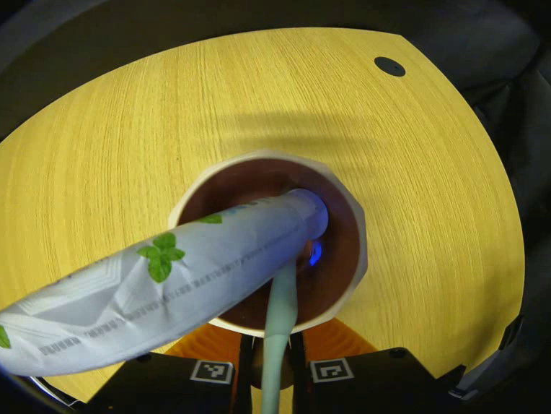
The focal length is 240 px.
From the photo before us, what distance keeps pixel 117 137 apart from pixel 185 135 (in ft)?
0.305

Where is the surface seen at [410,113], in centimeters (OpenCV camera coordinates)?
(17.3, -13.4, 23.2)

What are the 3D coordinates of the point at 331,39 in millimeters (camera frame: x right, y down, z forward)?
(84, -282, 245)

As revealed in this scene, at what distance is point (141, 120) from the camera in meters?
0.214

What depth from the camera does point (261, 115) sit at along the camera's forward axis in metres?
0.221

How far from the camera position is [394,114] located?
230mm

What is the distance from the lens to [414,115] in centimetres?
23.2

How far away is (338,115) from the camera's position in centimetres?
22.6

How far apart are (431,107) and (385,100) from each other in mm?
82

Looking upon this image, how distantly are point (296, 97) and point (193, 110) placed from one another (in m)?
0.115

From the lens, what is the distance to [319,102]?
0.228 meters

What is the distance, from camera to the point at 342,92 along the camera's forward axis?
0.231 m

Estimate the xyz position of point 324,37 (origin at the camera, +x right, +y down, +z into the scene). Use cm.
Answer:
(7.3, -28.3, 24.4)

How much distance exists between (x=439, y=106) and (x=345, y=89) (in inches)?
6.10

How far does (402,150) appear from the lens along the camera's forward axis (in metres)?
0.221

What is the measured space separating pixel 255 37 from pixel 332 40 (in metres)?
0.112

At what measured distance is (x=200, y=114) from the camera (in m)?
0.218

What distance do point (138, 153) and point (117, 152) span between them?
3.3 cm
